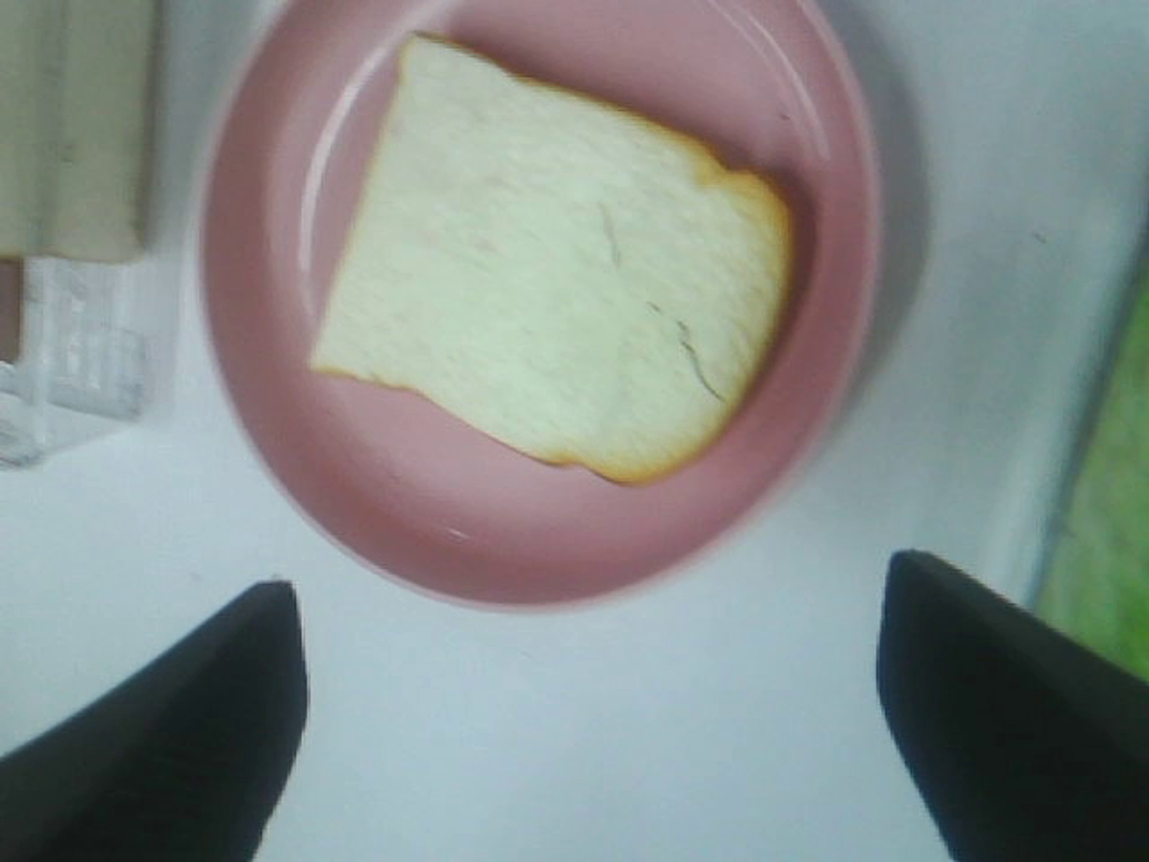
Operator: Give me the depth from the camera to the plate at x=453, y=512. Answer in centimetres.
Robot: 28.5cm
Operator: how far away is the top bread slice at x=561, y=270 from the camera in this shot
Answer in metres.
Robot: 0.241m
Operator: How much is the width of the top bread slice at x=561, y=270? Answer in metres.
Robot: 0.124m
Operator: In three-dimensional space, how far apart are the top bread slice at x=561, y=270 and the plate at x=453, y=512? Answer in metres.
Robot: 0.090m
